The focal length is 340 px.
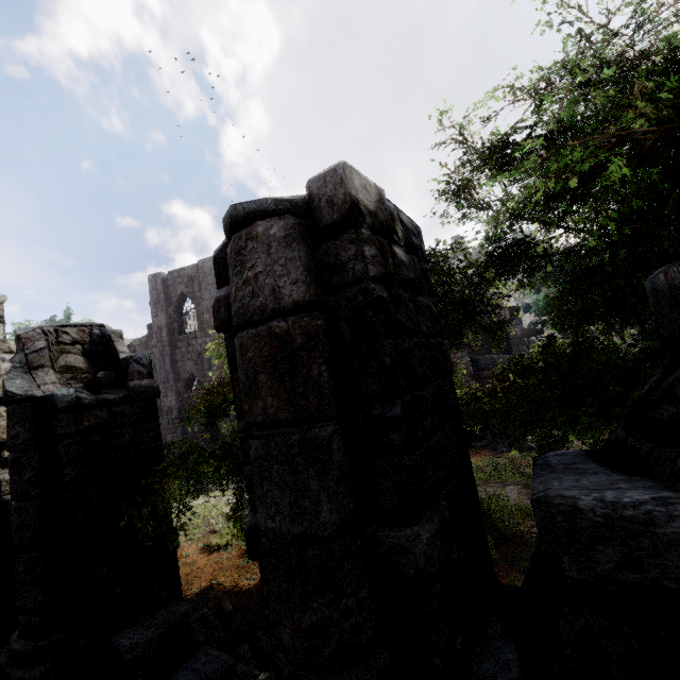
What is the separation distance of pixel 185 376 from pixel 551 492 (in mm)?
26057

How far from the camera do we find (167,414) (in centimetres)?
2461

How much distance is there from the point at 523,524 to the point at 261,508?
934 cm

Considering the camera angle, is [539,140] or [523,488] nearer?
[539,140]

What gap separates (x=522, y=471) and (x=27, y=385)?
1382 cm

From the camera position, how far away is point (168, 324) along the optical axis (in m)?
25.2

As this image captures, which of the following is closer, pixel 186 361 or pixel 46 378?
pixel 46 378

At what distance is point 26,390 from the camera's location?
450 centimetres

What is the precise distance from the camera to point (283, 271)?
77.9 inches

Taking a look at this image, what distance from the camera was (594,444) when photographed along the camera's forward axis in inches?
124

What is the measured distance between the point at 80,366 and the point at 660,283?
6.87 m

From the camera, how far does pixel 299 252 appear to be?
202 centimetres

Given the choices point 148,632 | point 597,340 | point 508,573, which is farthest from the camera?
point 508,573

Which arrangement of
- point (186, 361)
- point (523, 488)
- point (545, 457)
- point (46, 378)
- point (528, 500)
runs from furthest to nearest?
point (186, 361), point (523, 488), point (528, 500), point (46, 378), point (545, 457)

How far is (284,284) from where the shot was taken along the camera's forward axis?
6.46ft

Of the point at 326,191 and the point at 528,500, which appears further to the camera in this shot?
the point at 528,500

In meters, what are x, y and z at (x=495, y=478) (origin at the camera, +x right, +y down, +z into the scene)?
(5.52, 4.92, 12.06)

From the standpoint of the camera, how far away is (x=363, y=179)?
209cm

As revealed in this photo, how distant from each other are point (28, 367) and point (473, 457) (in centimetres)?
1518

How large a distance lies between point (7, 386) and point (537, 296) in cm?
3734

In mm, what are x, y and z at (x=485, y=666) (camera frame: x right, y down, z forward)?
(798, 1797, 1870)

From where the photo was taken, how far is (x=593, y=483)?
167 cm

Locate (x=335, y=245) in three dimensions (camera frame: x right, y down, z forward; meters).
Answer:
(-0.03, -0.56, 2.03)
